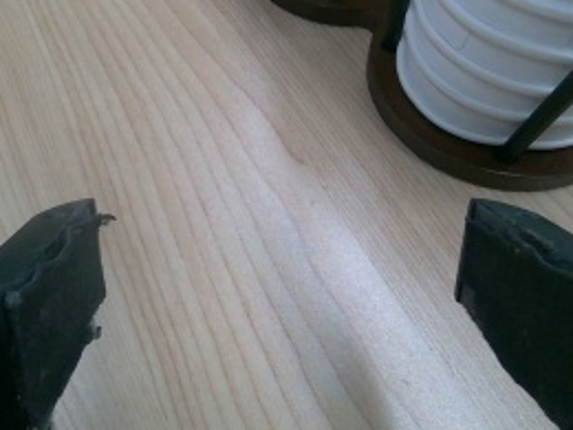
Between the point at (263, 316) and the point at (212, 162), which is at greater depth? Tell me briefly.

Looks like the point at (212, 162).

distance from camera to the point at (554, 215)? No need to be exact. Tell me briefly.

0.18 m or so.

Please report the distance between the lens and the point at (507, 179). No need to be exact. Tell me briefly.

0.18 m, roughly.

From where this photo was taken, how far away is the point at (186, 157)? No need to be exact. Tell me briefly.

Roughly 0.19 m from the viewpoint.

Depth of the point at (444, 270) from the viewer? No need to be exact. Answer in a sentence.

I'd say 0.17 m.

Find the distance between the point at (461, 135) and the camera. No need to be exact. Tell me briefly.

Roughly 0.18 m.

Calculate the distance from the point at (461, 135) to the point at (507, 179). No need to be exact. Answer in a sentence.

They're about 0.02 m apart.

